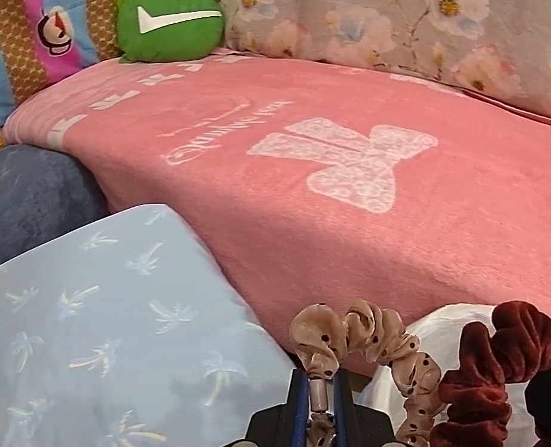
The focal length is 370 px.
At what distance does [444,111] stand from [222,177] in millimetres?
495

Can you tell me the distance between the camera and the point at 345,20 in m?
0.884

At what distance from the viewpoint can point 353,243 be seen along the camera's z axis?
38.0cm

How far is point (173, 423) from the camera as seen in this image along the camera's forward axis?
0.811ft

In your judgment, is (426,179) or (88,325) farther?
(426,179)

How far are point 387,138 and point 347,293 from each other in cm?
28.0

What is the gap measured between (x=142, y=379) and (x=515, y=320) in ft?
0.928

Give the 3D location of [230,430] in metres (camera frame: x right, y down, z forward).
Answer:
(-0.038, 0.153, 0.244)

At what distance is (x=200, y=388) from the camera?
274mm

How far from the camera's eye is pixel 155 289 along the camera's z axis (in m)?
0.365

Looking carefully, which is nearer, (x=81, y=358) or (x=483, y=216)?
(x=81, y=358)

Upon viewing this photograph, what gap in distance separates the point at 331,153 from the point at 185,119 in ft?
0.907

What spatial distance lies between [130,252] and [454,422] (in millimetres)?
392

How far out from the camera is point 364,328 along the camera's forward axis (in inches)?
4.74

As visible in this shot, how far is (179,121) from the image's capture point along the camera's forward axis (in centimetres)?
61.1

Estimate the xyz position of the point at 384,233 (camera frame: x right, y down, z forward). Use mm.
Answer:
(113, 9, 371)

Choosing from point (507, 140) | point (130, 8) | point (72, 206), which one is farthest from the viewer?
point (130, 8)

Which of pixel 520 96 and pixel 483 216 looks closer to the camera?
pixel 483 216

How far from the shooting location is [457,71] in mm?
804

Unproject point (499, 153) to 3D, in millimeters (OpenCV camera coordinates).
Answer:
(374, -135, 539)

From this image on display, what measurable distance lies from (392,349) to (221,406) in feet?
0.626

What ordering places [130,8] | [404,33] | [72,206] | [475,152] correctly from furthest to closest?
[130,8] → [404,33] → [72,206] → [475,152]

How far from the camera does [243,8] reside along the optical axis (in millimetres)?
1002
